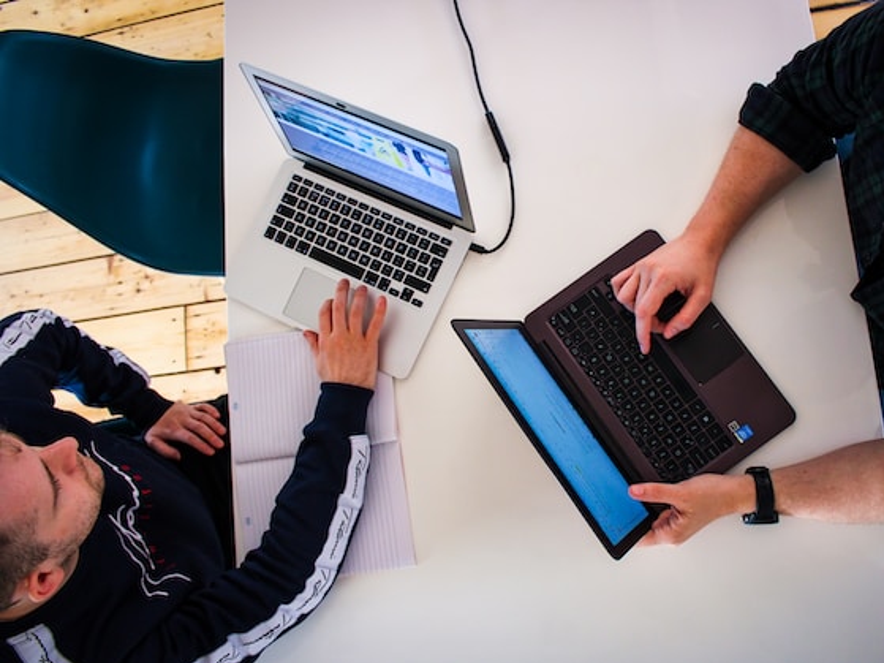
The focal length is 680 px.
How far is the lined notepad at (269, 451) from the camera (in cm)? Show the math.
Endpoints: (240, 337), (240, 560)
Physical size ≈ 33.0 cm
Size in pixels = 560 - 337 = 223 px
Distance = focal length · physical size / size in pixels = 680 · 33.0 / 223 = 100.6 cm
